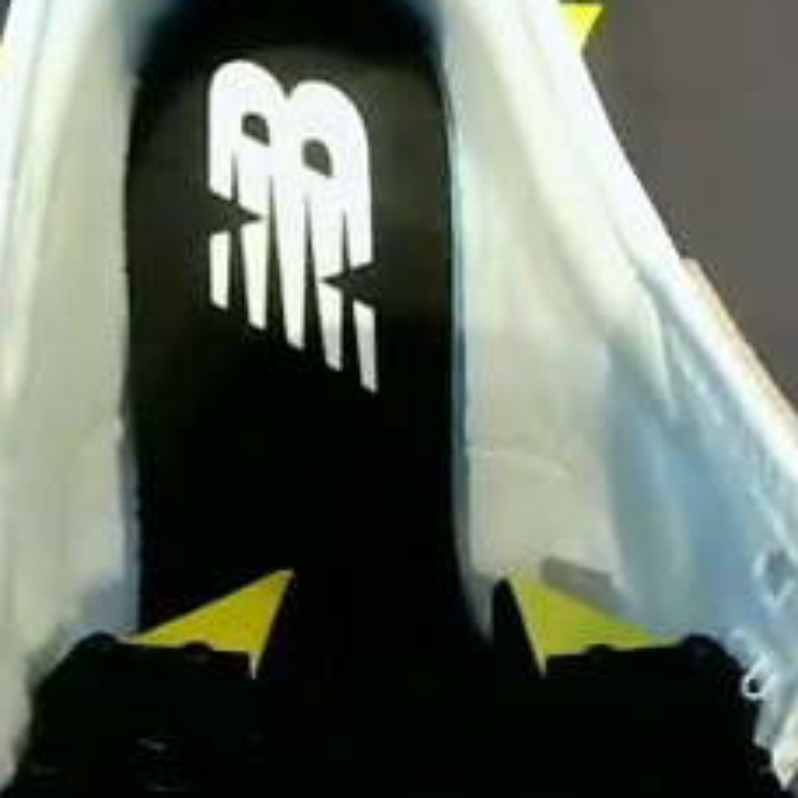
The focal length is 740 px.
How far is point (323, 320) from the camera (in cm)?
12.6
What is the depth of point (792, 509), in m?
0.075
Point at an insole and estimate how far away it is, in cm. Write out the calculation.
Position in the image: (288, 138)
Edge pixels: (139, 483), (454, 462)
Size in pixels = sqrt((454 - 139)**2 + (483 - 462)**2) = 316 px
Real size ~ 5.3 cm
Distance from the camera = focal length * real size / size in pixels = 740 * 5.3 / 316 = 12.4 cm
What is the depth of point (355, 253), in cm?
12.7
